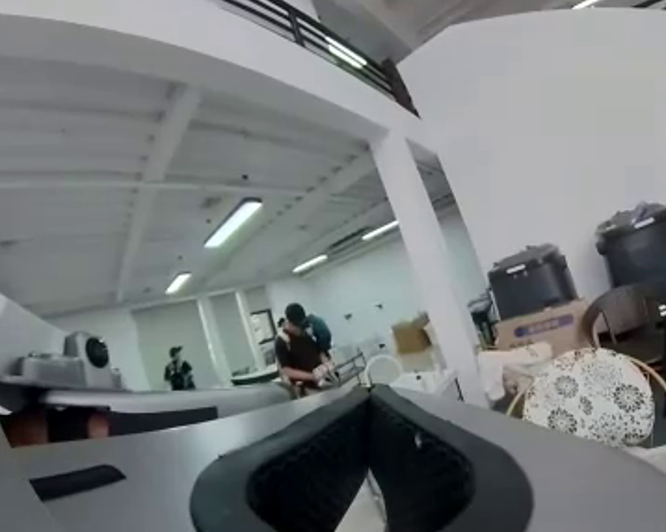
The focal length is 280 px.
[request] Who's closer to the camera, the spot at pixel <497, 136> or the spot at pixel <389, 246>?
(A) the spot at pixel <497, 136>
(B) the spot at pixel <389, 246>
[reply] A
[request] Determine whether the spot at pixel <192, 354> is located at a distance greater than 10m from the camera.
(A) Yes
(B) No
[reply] B
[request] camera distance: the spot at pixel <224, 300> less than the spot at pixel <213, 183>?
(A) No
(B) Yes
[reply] A
